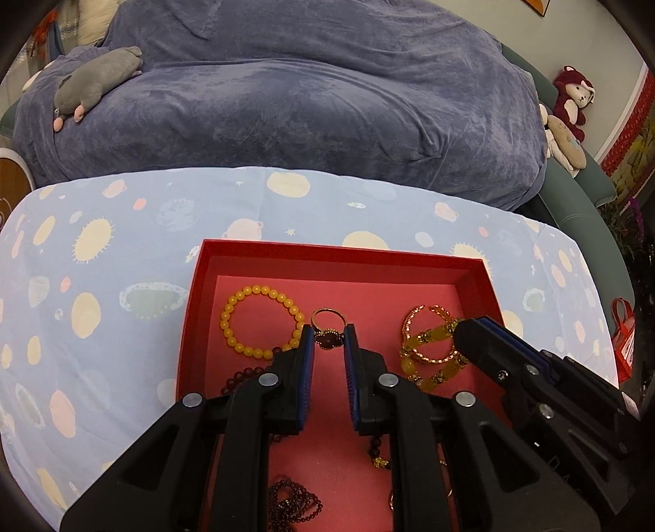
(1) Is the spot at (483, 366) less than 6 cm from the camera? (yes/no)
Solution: no
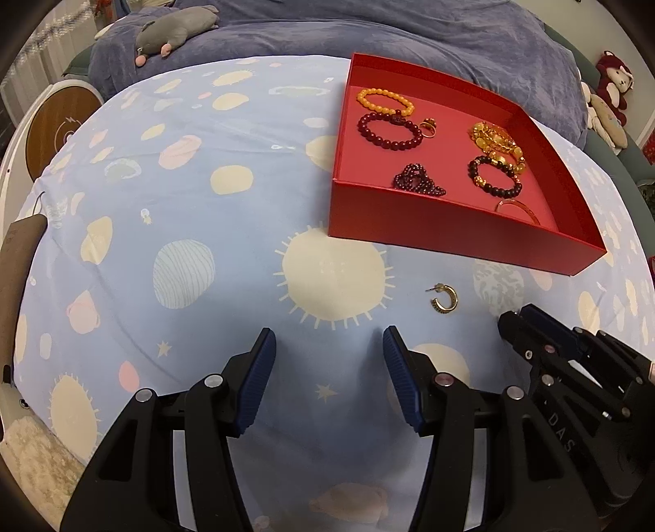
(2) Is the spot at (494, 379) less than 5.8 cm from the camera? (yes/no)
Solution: no
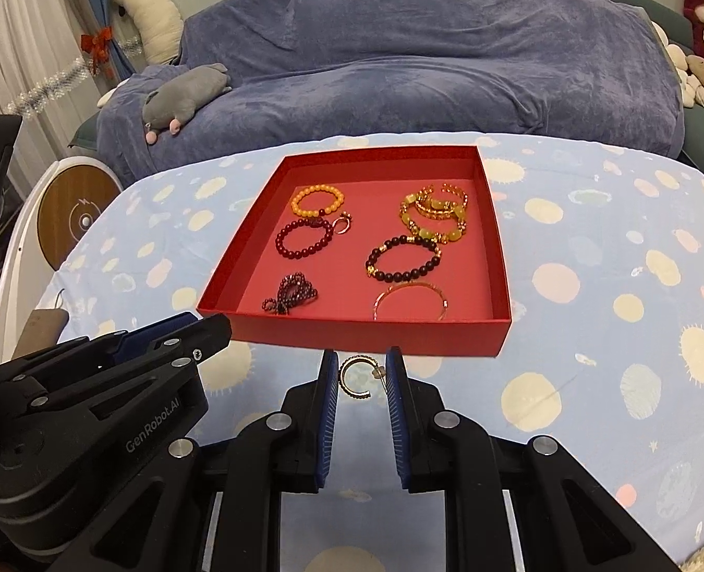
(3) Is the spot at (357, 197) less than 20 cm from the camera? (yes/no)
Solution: no
